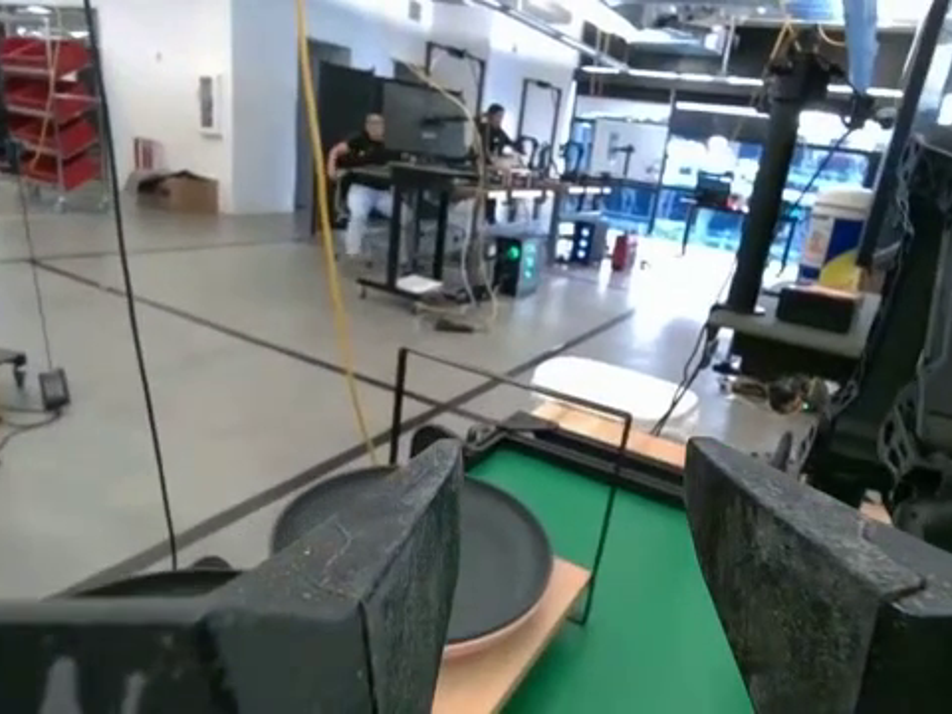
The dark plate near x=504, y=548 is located 0.366 m from the end effector's fingertips.
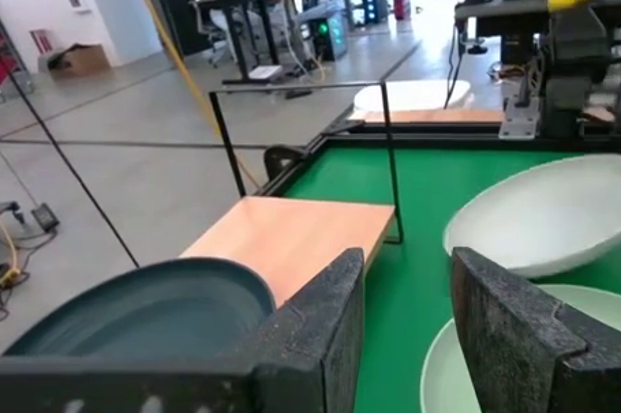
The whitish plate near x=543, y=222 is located 0.386 m from the end effector's fingertips.
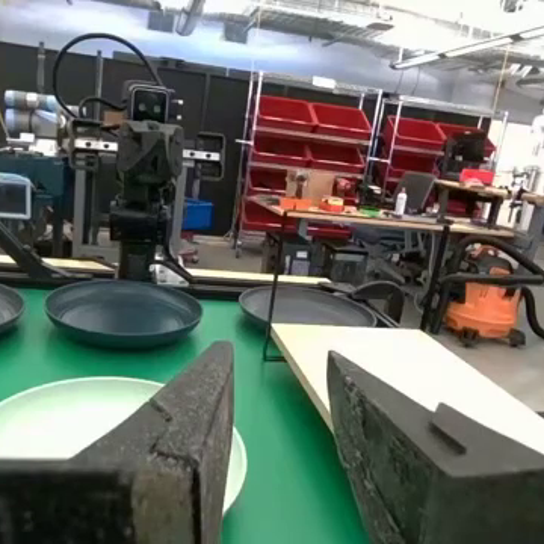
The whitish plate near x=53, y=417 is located 0.317 m from the end effector's fingertips.
